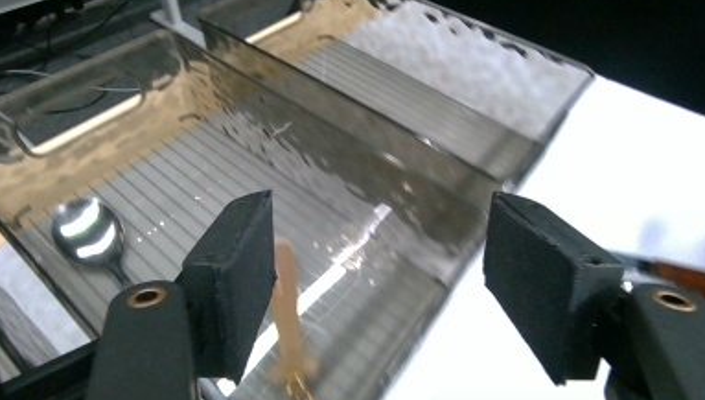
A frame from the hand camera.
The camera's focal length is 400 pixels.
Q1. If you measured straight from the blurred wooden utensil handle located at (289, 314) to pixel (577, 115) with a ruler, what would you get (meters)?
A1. Around 0.320 m

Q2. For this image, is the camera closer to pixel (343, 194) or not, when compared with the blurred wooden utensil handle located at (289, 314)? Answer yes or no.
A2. No

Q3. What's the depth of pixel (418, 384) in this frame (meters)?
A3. Around 0.218 m

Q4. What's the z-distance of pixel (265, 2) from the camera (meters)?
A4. Around 0.339 m

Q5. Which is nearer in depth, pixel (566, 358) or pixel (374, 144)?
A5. Pixel (566, 358)

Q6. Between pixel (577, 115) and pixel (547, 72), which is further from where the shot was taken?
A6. Pixel (577, 115)

